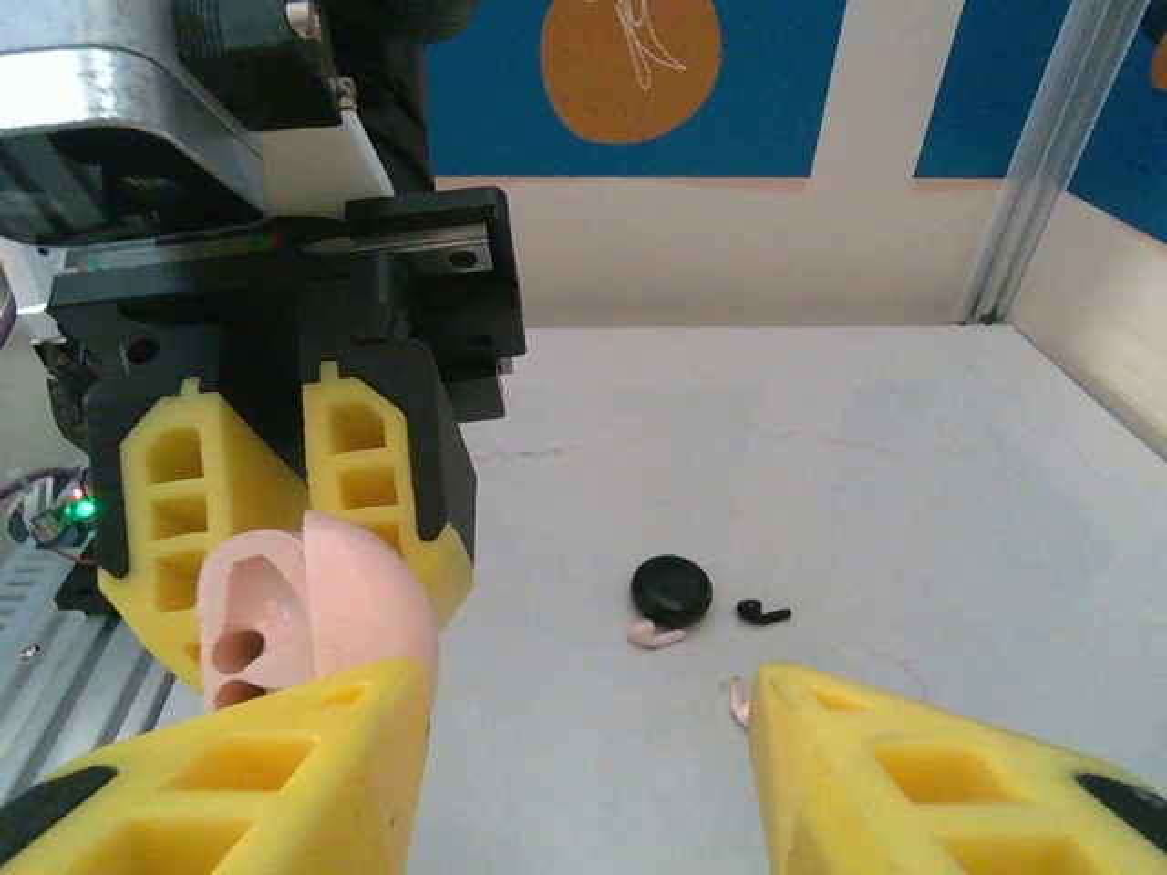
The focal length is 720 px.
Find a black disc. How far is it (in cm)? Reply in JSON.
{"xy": [670, 584], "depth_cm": 42.5}
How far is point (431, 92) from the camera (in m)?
0.640
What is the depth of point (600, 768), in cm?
35.5
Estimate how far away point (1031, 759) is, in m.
0.065
